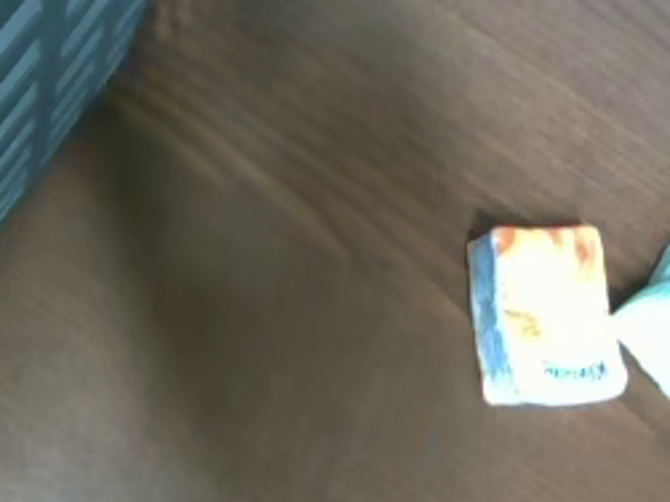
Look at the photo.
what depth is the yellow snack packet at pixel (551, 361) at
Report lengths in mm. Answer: 361 millimetres
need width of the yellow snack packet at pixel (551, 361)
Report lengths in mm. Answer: 56 millimetres
